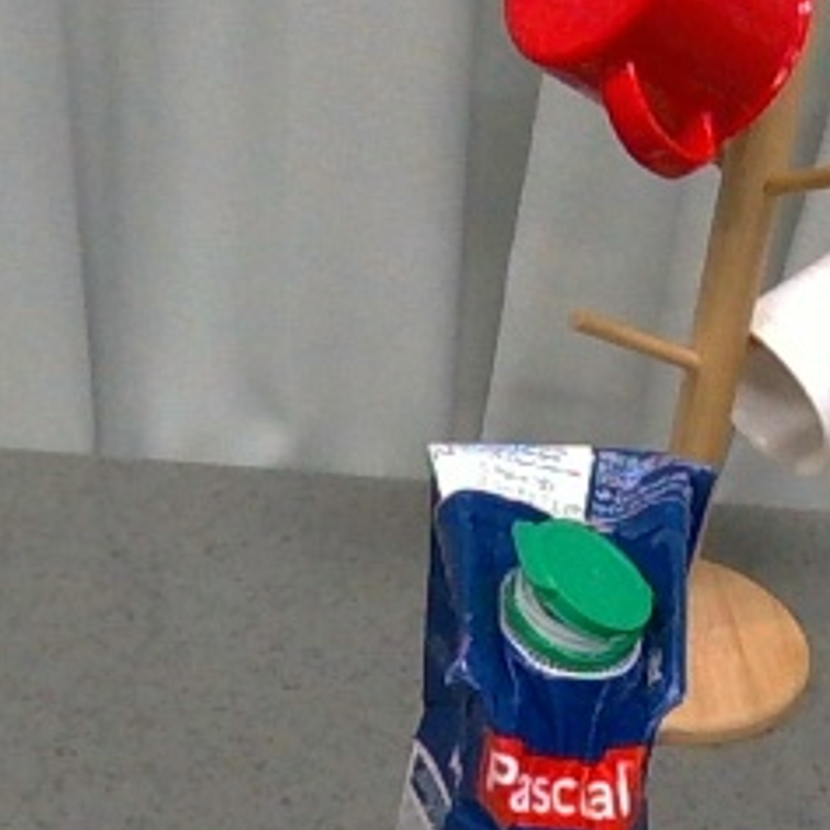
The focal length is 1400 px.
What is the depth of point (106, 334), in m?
0.703
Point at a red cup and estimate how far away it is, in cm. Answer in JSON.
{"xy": [674, 8], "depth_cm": 40.6}
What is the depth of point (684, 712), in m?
0.558
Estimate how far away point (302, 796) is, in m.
0.520
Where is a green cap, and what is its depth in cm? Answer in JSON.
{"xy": [579, 604], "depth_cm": 28.6}
